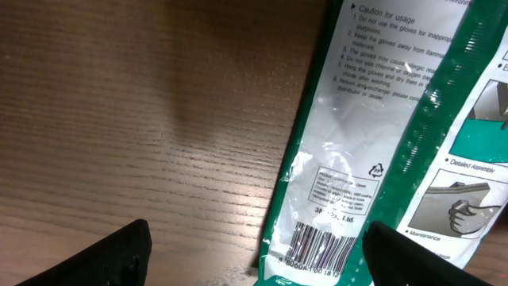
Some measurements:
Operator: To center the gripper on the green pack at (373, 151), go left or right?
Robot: From what I can see, right.
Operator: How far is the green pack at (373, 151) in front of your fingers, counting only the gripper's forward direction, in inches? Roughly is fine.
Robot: 2 inches.
